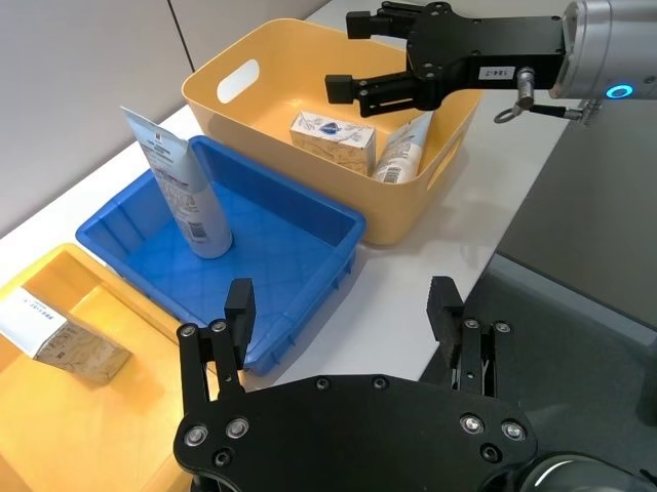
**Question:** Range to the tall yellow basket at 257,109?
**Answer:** It's roughly 54.6 centimetres from the lens.

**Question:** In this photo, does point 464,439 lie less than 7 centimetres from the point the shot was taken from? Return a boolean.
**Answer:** False

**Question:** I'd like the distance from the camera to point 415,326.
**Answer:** Roughly 40.3 centimetres.

